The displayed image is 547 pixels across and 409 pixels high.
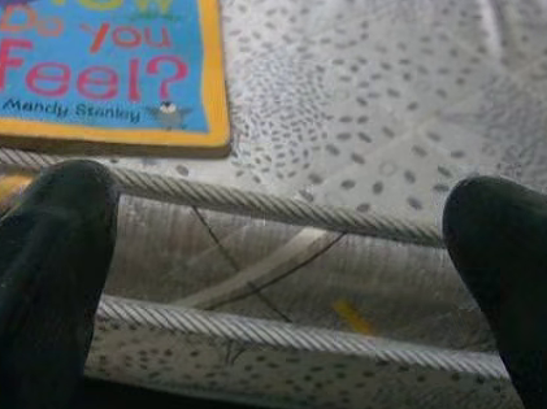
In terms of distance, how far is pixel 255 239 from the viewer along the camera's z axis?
268 mm

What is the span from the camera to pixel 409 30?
38.5 cm

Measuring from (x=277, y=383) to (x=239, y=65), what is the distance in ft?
0.709

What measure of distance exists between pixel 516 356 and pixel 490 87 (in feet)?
1.027

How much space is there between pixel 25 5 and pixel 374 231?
254 millimetres

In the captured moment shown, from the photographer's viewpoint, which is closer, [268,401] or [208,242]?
[208,242]

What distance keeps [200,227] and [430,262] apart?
4.67 inches

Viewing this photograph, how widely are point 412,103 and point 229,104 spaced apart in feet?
0.385

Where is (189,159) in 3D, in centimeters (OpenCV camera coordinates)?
(-4.6, -2.5, 28.2)

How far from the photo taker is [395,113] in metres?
0.327

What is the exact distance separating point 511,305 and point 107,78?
10.40 inches

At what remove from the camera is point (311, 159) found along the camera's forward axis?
0.295 meters

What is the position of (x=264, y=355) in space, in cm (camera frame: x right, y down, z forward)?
(-0.7, 9.2, 33.2)

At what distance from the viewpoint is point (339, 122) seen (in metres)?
0.315

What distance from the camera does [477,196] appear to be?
98 mm

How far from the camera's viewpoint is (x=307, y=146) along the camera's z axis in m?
0.300

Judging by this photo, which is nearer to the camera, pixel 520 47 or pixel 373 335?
pixel 373 335

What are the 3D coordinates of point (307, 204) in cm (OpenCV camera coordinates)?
(1.6, 0.0, 26.8)

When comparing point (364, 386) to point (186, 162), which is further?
point (364, 386)

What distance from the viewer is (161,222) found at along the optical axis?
0.869ft

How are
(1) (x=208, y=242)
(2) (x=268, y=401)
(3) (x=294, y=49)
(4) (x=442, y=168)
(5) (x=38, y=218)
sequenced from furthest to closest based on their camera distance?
(2) (x=268, y=401) → (3) (x=294, y=49) → (4) (x=442, y=168) → (1) (x=208, y=242) → (5) (x=38, y=218)

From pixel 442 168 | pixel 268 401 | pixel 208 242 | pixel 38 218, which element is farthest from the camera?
pixel 268 401

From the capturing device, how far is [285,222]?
0.269 meters
